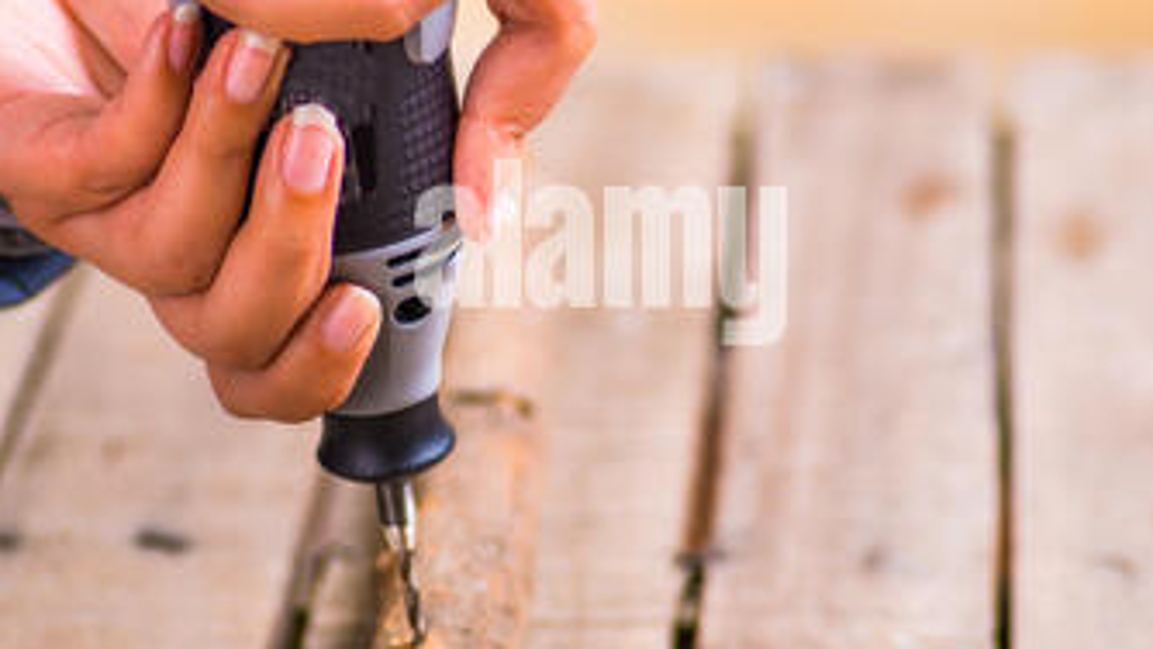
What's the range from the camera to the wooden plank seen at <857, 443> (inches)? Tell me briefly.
Its depth is about 29.9 inches.
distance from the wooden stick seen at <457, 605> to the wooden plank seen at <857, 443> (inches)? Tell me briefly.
Estimated: 5.0 inches.
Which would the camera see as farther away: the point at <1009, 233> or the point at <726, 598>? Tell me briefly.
The farther one is the point at <1009, 233>.
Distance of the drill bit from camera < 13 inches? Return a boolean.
False
